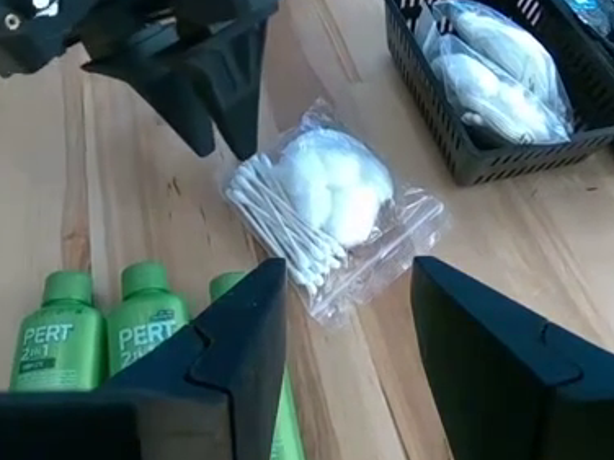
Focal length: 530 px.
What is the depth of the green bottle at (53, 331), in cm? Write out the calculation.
Physical size ≈ 3.6 cm
Endpoints: (20, 331), (103, 331)
Size in pixels = 103 - 20 = 83 px
Depth = focal length · physical size / size in pixels = 530 · 3.6 / 83 = 23.0 cm
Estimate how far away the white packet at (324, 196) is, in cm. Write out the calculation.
Physical size ≈ 10.3 cm
Endpoints: (279, 141), (393, 280)
Size in pixels = √((393 - 279)² + (280 - 141)²) = 180 px
Depth = focal length · physical size / size in pixels = 530 · 10.3 / 180 = 30.3 cm
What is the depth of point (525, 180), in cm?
33.0
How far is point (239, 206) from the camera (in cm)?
30.0
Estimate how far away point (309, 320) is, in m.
0.27
